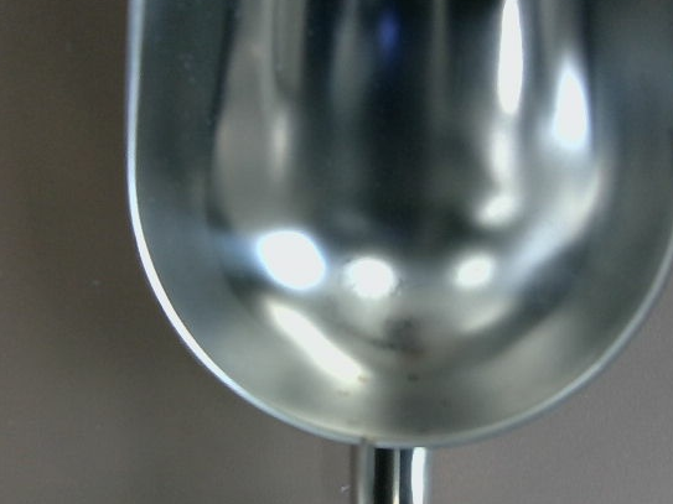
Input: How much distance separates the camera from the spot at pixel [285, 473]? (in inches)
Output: 7.0 in
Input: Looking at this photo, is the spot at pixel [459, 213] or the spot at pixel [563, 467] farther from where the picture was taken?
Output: the spot at pixel [563, 467]
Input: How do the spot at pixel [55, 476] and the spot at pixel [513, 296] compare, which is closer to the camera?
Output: the spot at pixel [513, 296]
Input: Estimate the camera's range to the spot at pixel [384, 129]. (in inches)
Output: 5.0 in
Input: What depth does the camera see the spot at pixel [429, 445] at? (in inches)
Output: 4.6 in
